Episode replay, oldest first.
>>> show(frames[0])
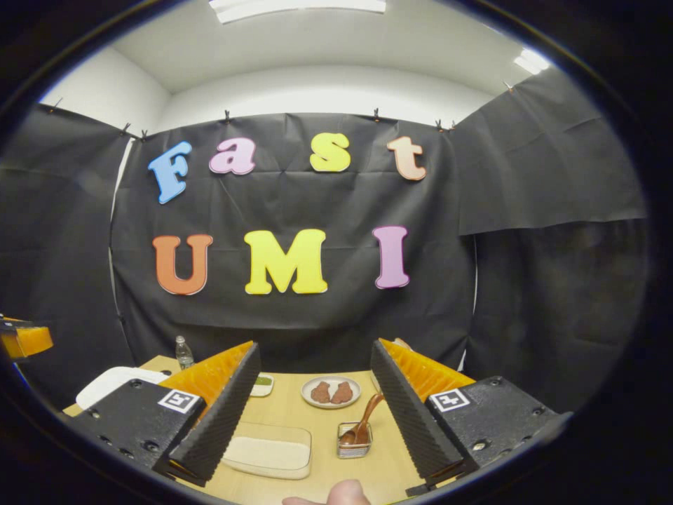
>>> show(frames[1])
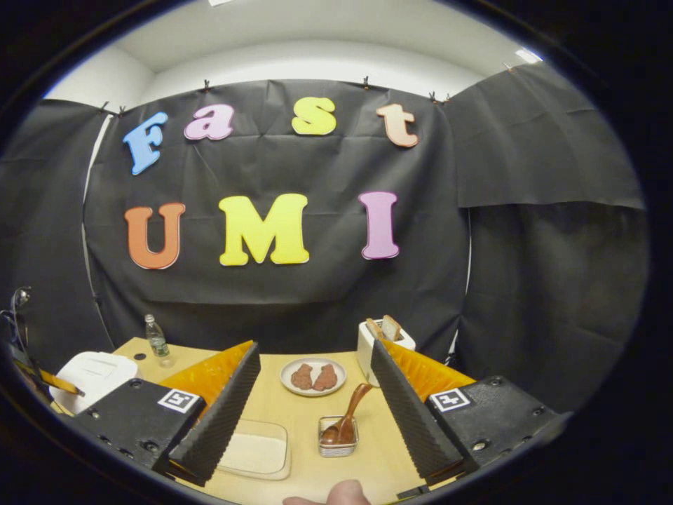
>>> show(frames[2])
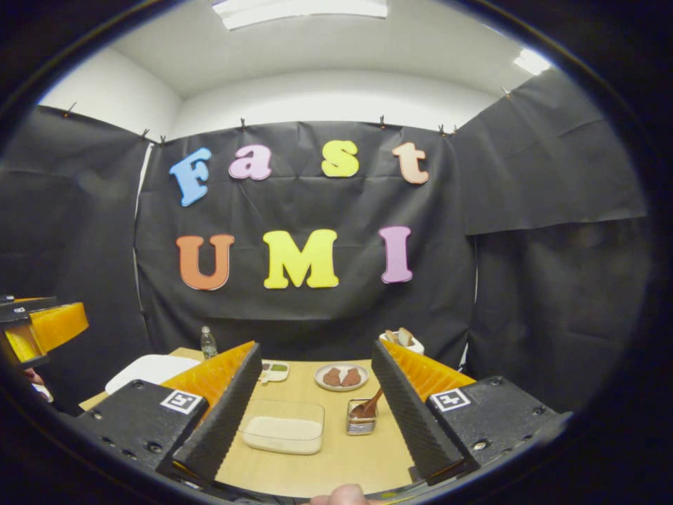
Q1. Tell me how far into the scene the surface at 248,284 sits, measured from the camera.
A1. Estimated at 40.0 inches.

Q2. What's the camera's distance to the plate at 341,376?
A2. Roughly 28.6 inches.

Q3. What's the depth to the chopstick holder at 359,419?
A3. 16.7 inches, roughly.

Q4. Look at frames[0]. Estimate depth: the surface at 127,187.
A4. 27.1 inches or so.

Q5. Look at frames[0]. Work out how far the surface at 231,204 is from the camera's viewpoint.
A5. Looks like 35.8 inches.

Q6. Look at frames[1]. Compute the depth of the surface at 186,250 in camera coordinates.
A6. 29.8 inches, roughly.

